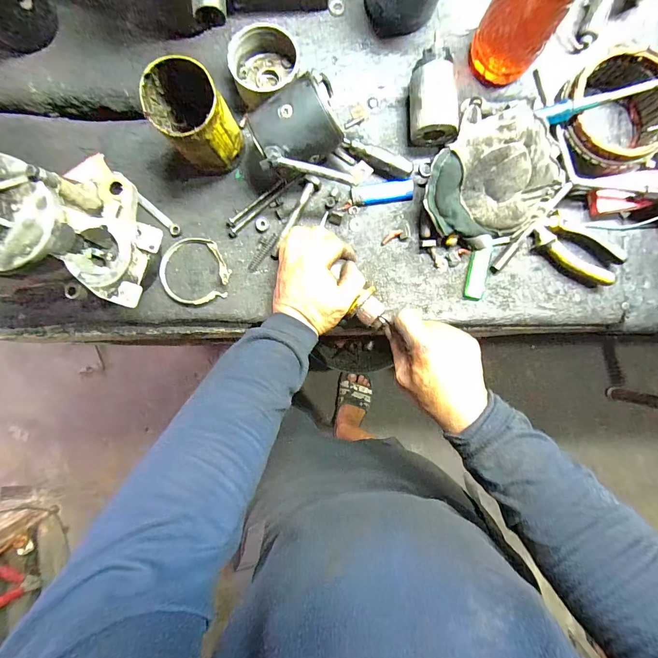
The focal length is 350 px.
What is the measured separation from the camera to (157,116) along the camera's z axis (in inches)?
14.22

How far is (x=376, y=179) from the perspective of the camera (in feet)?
1.449

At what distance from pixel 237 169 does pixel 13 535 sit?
1.189 metres

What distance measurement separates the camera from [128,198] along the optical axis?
1.083ft

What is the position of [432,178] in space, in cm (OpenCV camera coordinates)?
(11.8, -17.2, 39.8)

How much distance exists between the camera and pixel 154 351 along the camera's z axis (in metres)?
1.153

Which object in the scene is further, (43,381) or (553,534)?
(43,381)

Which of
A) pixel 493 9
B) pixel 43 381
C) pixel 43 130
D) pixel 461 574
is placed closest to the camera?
pixel 461 574

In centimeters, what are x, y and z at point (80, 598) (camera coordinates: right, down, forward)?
(-13.3, 14.5, 18.6)

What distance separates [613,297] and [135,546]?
560mm

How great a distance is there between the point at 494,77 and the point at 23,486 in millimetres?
1536

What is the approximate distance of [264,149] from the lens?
374 millimetres

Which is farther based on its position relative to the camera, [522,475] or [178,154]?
[178,154]

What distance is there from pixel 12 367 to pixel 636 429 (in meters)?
2.126

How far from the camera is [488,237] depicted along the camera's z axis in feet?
1.421

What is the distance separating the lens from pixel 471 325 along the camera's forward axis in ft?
1.507

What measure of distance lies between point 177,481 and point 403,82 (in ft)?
1.648

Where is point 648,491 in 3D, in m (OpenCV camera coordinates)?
(1.130, 0.573, 1.227)

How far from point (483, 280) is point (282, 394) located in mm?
290

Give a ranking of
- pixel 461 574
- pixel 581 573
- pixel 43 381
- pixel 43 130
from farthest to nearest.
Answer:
pixel 43 381, pixel 43 130, pixel 581 573, pixel 461 574

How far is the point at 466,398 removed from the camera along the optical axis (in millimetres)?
341

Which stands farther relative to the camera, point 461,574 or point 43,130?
point 43,130

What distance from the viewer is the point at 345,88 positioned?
44.0 cm
